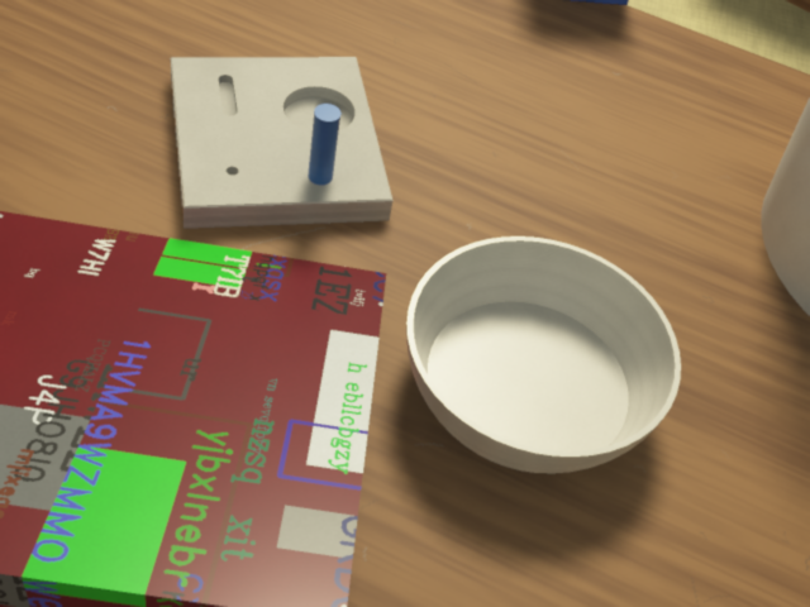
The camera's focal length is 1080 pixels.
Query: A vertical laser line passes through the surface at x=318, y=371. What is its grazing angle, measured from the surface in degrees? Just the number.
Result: 76
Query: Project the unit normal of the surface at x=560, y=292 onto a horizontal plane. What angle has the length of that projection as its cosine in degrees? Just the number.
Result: 27
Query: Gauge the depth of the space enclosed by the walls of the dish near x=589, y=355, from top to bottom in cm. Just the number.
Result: 2
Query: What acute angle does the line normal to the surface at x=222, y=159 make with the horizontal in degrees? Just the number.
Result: 90
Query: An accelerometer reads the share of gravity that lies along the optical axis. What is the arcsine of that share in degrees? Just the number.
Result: 49
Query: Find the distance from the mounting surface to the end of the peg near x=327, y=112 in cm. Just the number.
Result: 3
